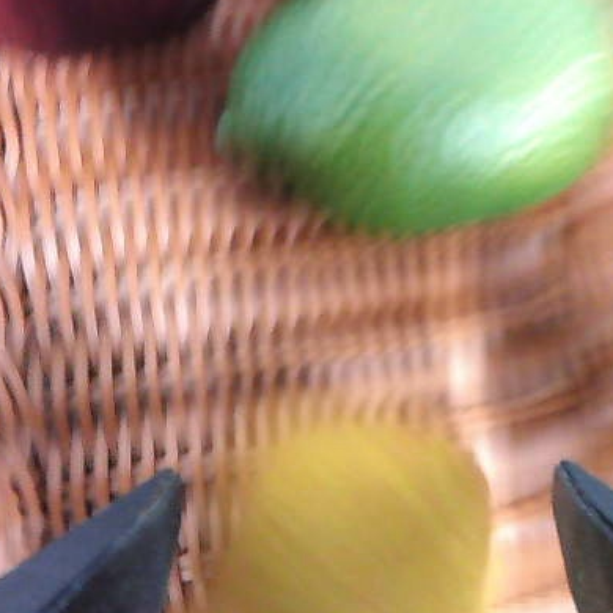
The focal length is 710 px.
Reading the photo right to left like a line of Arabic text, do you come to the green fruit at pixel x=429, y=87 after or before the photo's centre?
before

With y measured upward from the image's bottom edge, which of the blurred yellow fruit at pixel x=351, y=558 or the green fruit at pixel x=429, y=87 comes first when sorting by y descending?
the green fruit

